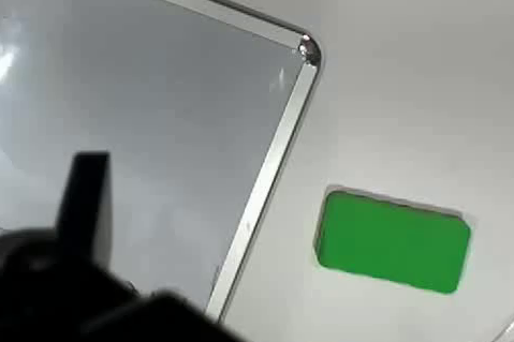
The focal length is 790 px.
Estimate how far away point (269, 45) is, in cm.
57.6
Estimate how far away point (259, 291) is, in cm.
60.3
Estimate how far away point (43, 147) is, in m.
0.599
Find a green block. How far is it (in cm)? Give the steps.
Position in the image: (393, 240)
Edge pixels: (319, 224), (466, 256)
Apparent size = √((466 - 319)² + (256 - 224)²) = 150 px
True size ≈ 10.7 cm
Depth = focal length · true size / apparent size = 790 · 10.7 / 150 = 56.4 cm
